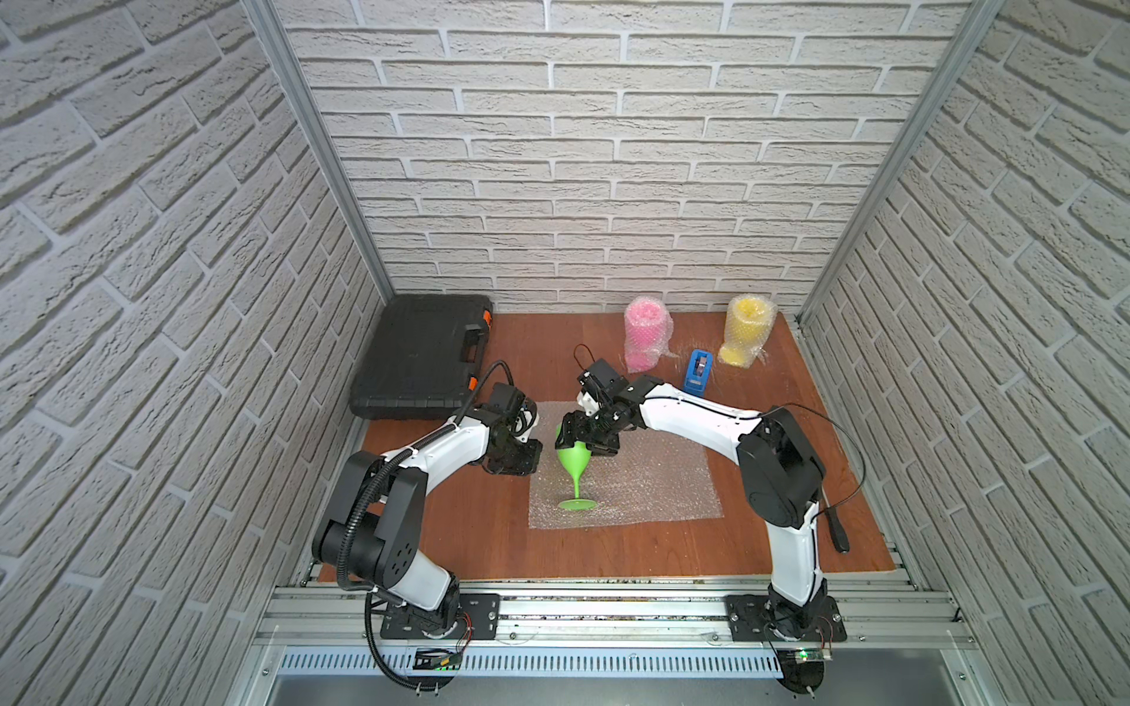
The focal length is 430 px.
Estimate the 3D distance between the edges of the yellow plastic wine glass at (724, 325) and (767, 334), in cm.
9.7
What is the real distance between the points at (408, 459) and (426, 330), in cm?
64.7
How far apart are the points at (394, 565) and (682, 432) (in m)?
0.395
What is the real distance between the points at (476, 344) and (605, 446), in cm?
47.0
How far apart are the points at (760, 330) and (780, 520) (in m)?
0.562
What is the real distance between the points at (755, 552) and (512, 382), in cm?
58.2
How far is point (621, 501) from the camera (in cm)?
88.7
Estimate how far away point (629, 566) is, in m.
0.818
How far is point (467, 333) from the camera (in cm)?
110.0
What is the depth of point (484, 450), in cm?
65.3
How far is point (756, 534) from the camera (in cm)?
85.6
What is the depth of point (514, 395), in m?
0.771
